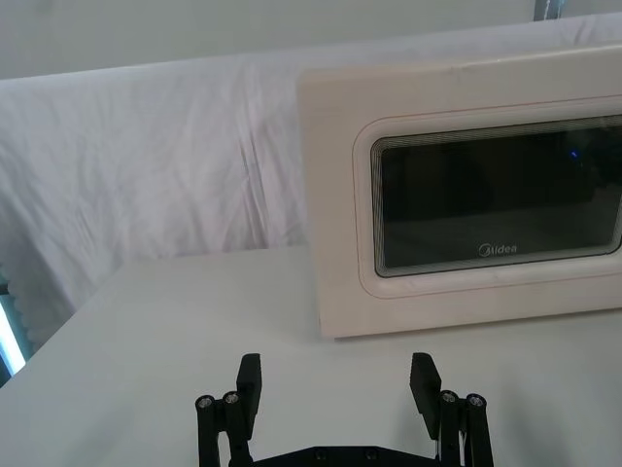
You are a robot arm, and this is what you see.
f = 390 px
the camera and the surface at column 281, row 354 more than 860 mm apart? -> No
Can you tell how far the surface at column 539, row 80 is from the camera? Tell me briefly. -> The camera is 291 mm from the surface at column 539, row 80.
what's the gap in depth from the surface at column 527, row 346 to the surface at column 204, row 291
Tell me briefly. -> 174 mm more distance.
